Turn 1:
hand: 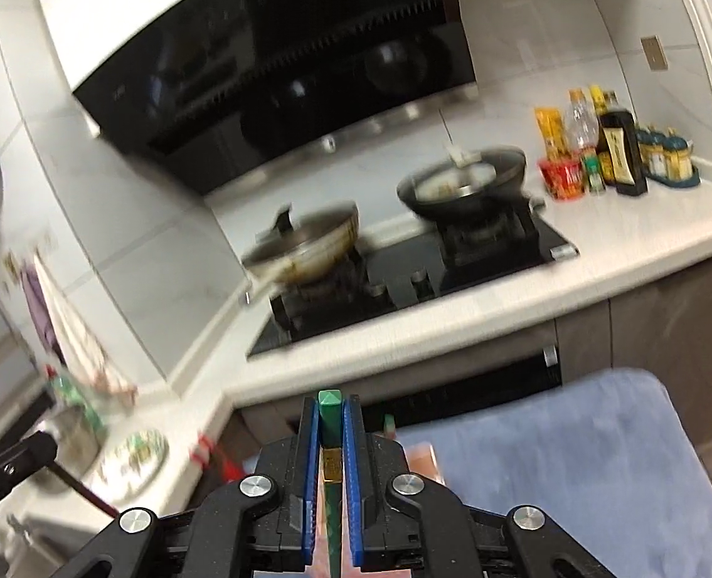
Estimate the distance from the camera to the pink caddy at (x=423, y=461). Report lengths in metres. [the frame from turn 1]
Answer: 0.330
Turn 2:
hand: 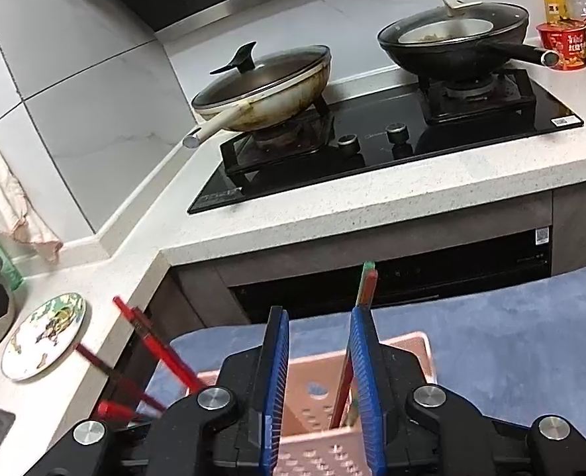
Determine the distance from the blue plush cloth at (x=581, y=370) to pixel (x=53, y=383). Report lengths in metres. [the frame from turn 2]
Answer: 0.663
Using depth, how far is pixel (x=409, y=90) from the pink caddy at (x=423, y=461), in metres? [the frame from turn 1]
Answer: 0.912
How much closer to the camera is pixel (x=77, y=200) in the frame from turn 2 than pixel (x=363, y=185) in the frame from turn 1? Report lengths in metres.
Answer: 0.432
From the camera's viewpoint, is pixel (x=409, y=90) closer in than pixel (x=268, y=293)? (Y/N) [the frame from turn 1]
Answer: Y.
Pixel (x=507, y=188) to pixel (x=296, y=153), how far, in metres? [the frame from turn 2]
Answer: 0.434
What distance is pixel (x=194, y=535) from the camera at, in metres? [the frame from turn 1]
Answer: 0.056
